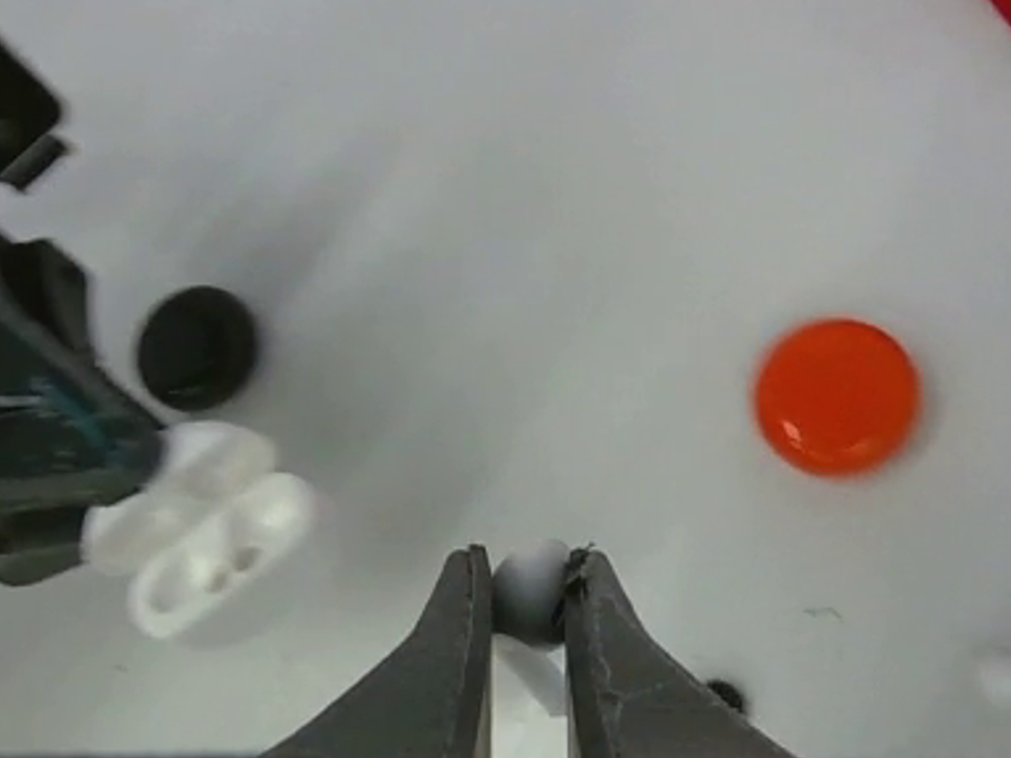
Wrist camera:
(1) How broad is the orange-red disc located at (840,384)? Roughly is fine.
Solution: 2 in.
